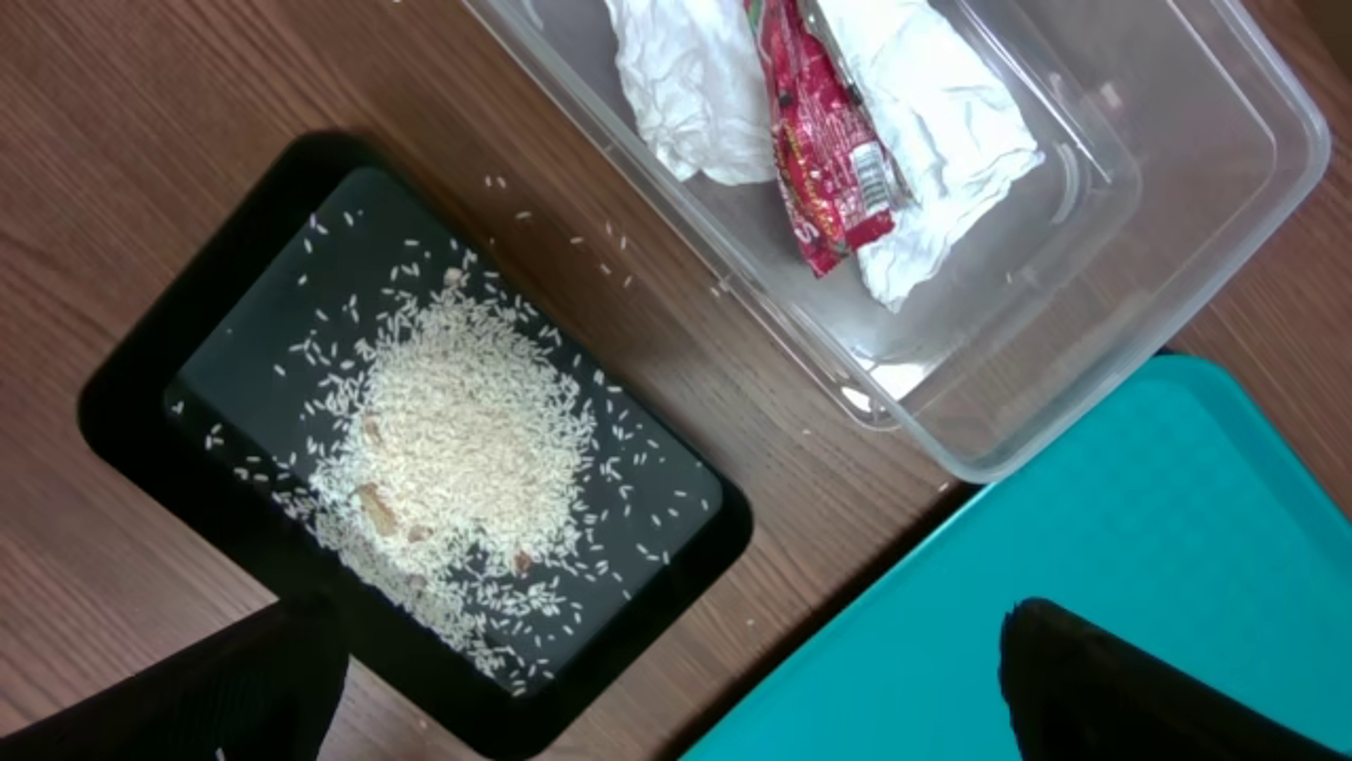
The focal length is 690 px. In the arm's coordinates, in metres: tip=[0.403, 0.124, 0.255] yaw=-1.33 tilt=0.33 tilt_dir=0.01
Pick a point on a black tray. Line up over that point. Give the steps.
Black tray: at (698, 552)
Where the gripper would land: (636, 377)
Gap right in the picture: about 0.033 m
Gap up in the picture: about -0.093 m
Picture right, in the arm's axes = (cos(yaw), sin(yaw)) = (cos(-1.33), sin(-1.33)) = (0.238, -0.971)
Picture up, in the arm's axes = (-sin(yaw), cos(yaw)) = (0.971, 0.238)
Move = gap right * picture right + gap up * picture up = 0.033 * (0.238, -0.971) + (-0.093) * (0.971, 0.238) = (-0.082, -0.054) m
Goal = tip + move = (0.403, 0.124) + (-0.082, -0.054) = (0.321, 0.070) m
Length of the move = sqrt((-0.082)^2 + (-0.054)^2) = 0.098 m
Lined up before moving (within 0.02 m)? 0.098 >= 0.02, so no
